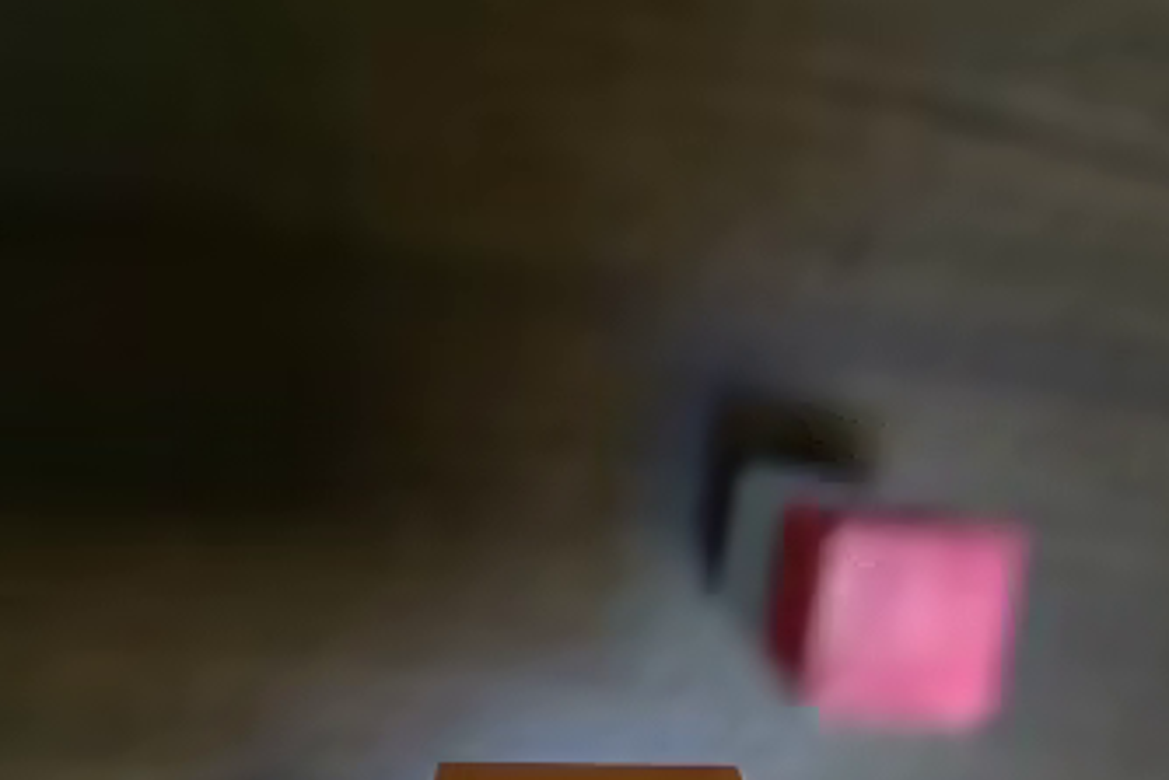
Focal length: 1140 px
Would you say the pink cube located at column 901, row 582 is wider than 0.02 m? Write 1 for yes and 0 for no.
1
